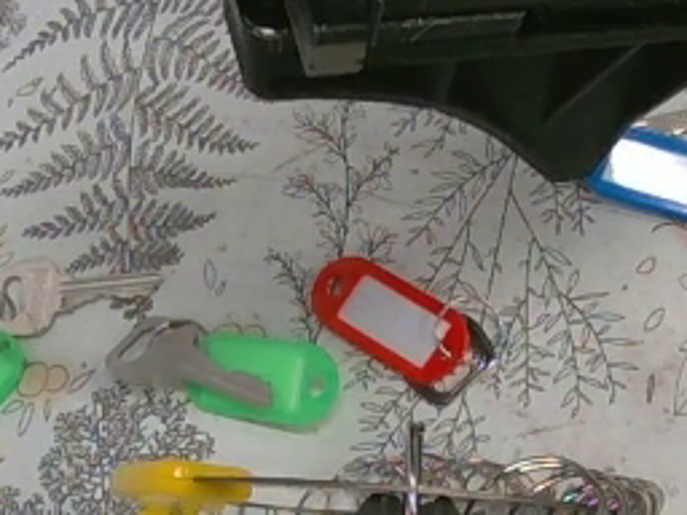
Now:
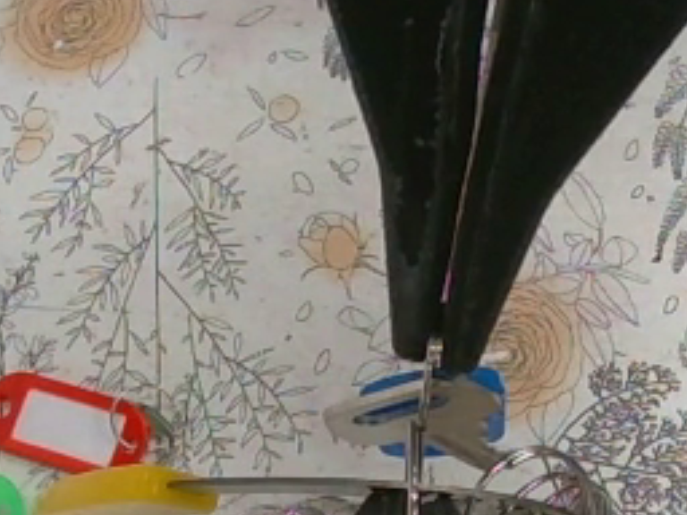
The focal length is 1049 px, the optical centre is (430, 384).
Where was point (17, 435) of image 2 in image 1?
[342, 316]
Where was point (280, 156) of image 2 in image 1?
hidden
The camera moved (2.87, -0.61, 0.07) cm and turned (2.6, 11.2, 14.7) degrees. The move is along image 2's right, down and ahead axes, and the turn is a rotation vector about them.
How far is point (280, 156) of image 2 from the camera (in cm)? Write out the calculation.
Match in image 1: hidden, so can't triangulate
Estimated depth ≈ 29.9 cm
